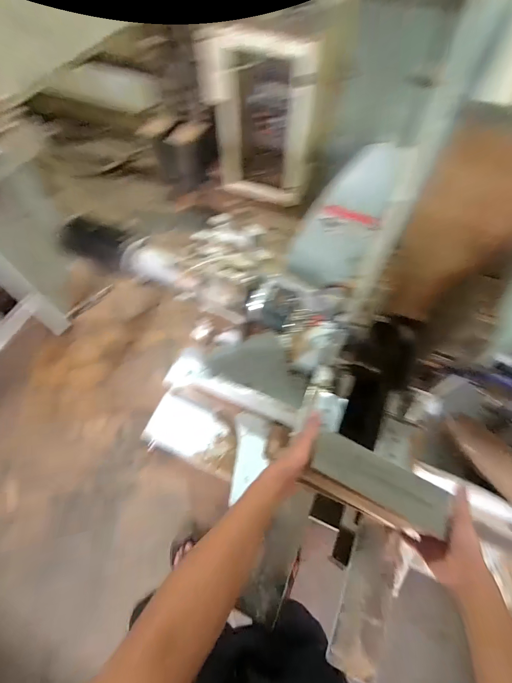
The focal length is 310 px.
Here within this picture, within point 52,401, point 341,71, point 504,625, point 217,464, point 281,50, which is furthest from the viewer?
point 341,71

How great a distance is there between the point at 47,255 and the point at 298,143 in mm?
1378

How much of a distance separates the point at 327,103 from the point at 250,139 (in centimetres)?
71.9

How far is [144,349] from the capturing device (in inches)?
59.17

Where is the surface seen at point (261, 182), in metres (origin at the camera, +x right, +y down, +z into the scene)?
(0.030, -0.898, 1.776)

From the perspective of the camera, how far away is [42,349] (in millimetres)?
1591

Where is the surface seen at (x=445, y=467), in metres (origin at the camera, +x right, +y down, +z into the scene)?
(0.456, 0.301, 0.753)

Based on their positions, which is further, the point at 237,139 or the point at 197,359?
the point at 237,139

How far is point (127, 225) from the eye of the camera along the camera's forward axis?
1.857 m

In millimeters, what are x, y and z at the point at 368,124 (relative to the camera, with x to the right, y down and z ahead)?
(687, -1323, 1914)

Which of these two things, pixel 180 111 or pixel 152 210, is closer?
pixel 180 111

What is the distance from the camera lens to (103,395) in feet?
5.228

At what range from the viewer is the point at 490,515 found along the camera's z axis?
2.429ft

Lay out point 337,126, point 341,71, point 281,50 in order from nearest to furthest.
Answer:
point 281,50
point 341,71
point 337,126

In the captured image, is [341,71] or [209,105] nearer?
[209,105]

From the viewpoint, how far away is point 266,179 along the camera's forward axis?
175.5 centimetres

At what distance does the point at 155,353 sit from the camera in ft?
4.866

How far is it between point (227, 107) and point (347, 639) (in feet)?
6.338

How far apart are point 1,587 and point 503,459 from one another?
6.125 ft

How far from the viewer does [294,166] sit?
5.488 feet

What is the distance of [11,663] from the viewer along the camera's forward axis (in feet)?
3.759

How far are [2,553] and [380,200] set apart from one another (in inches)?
74.89

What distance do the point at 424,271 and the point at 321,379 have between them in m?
0.315
